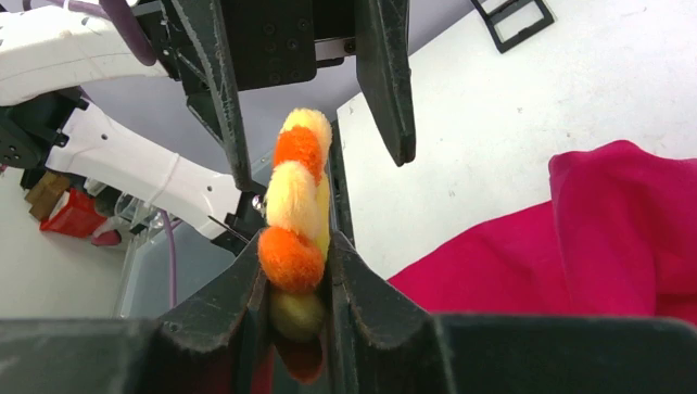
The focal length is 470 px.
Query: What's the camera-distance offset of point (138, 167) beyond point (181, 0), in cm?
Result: 32.1 centimeters
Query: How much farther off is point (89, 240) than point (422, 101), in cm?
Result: 188.6 centimeters
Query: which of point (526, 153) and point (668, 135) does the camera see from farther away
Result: Point (526, 153)
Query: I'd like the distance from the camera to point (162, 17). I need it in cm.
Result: 29.2 centimeters
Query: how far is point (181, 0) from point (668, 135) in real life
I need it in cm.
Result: 42.6 centimeters
